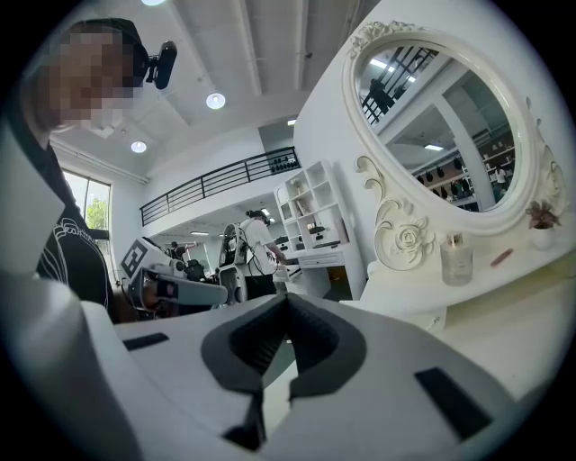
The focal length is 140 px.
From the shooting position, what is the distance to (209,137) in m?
3.838

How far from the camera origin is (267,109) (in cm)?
381.1

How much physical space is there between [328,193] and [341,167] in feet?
1.371

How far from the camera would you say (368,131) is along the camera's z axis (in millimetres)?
266

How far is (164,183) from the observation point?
3.838 meters

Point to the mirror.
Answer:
(441,118)

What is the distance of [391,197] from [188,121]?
6.242 m

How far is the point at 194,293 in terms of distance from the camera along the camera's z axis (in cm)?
14.3

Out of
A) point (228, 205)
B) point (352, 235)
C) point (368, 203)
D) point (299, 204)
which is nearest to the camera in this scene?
point (368, 203)

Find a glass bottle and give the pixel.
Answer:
(456, 258)

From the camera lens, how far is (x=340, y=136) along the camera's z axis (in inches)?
60.23

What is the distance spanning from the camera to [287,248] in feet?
9.287

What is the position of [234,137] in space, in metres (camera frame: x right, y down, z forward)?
(-1.789, -3.140, 3.940)

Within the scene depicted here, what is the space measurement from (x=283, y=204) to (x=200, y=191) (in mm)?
3263

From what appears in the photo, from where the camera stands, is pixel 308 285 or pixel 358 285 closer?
pixel 358 285

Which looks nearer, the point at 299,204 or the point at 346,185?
the point at 346,185

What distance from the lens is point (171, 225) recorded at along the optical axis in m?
3.766

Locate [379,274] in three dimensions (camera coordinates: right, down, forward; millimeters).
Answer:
(244, 119, 309)

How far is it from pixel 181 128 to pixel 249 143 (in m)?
2.861
